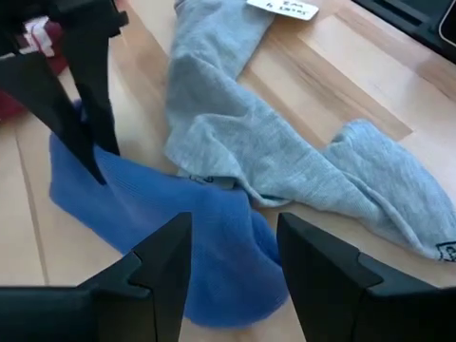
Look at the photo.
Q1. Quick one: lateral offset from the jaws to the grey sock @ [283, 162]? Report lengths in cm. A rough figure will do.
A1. 3 centimeters to the right or so.

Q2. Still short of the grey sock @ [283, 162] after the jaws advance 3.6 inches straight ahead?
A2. nope

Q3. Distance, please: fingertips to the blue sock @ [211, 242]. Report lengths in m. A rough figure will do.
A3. 0.03 meters in a straight line.

